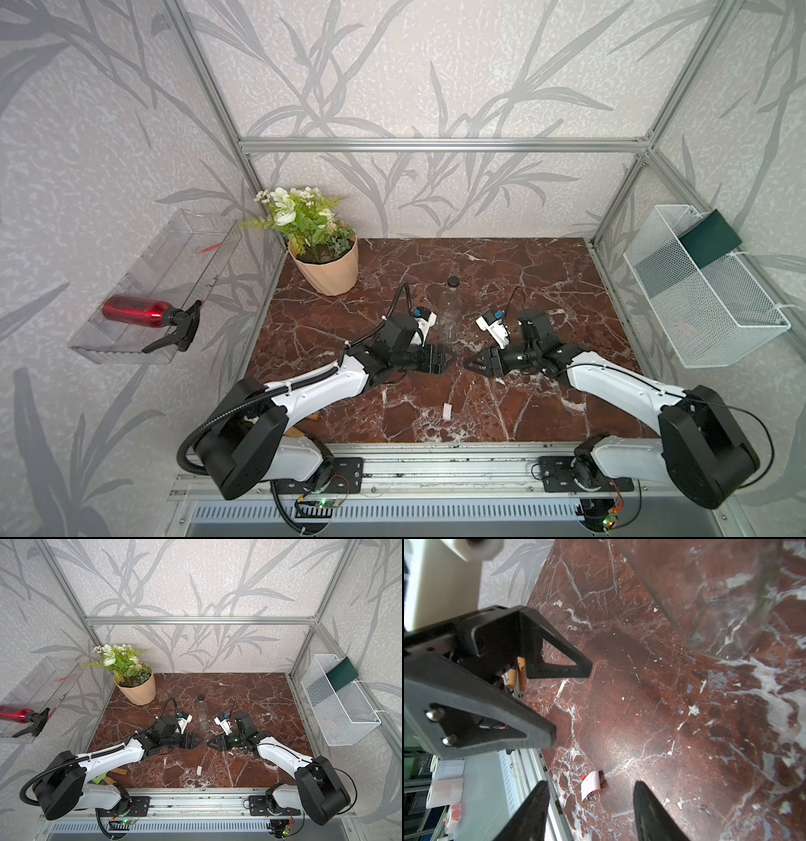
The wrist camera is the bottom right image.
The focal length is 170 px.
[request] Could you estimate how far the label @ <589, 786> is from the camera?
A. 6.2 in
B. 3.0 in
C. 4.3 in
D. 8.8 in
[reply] D.
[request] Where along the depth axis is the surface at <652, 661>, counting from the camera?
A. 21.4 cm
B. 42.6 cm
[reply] A.
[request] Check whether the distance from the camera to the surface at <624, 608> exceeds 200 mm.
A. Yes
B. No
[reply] A.
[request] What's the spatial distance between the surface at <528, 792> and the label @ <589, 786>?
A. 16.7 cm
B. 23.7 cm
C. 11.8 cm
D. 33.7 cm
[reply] A.
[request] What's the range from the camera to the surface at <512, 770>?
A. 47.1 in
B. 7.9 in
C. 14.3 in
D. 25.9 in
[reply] C.
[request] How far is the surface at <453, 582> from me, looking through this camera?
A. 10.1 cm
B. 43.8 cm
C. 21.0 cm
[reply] A.
